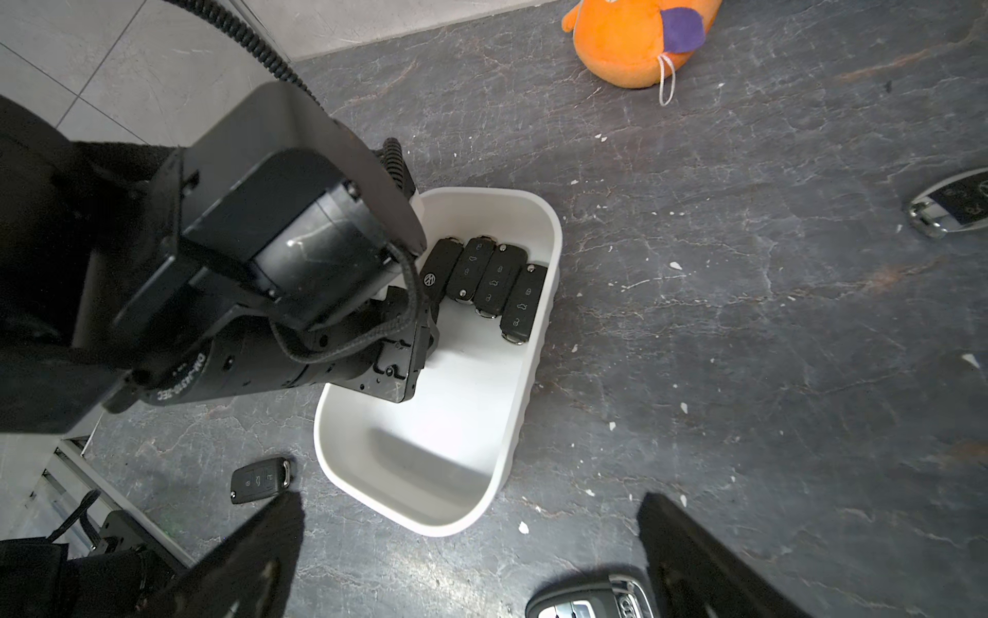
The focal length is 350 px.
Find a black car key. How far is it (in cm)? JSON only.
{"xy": [509, 258], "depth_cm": 31.7}
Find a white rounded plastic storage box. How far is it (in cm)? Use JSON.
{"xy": [420, 456], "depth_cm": 30.3}
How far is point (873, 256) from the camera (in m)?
0.235
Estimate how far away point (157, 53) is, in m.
0.570
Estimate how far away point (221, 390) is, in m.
0.131
